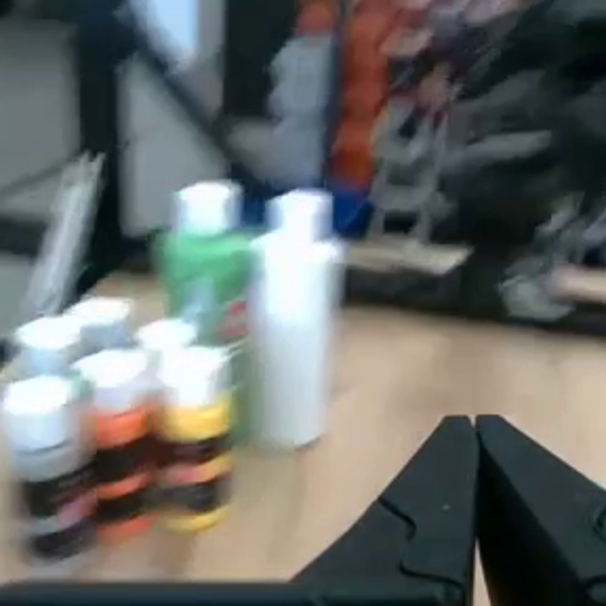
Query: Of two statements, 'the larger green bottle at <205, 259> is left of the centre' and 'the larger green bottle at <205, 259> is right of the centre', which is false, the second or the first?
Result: the second
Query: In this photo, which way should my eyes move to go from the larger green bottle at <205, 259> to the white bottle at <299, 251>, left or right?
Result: right
